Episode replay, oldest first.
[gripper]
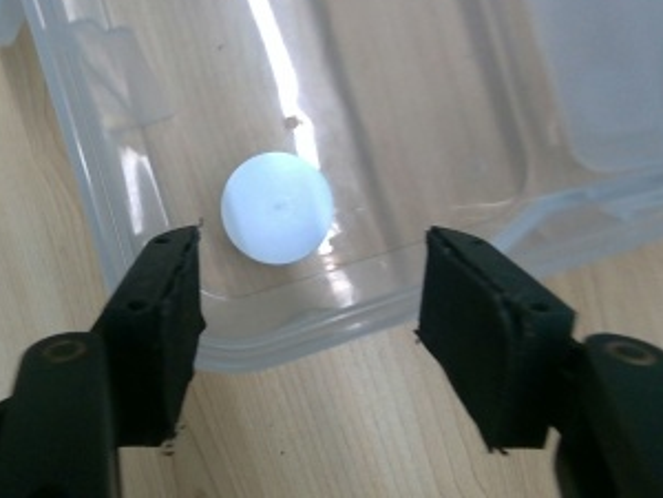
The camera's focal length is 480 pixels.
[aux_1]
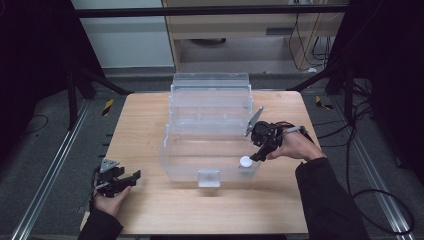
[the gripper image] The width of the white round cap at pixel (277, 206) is 0.039 m.
